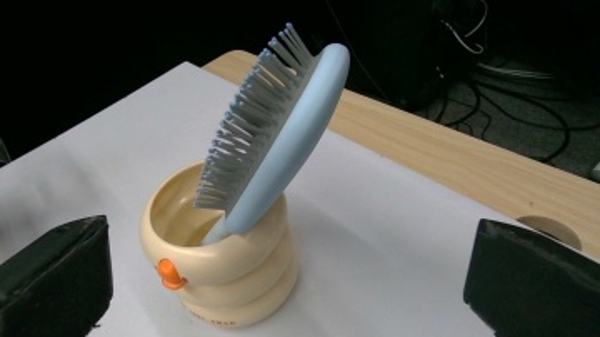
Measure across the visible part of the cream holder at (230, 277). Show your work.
Real size ≈ 12.1 cm
Edge pixels: (141, 217), (295, 278)
Size in pixels = sqrt((295 - 141)^2 + (278 - 217)^2) = 166 px
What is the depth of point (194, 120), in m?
0.496
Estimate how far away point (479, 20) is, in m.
1.320
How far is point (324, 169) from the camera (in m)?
0.377
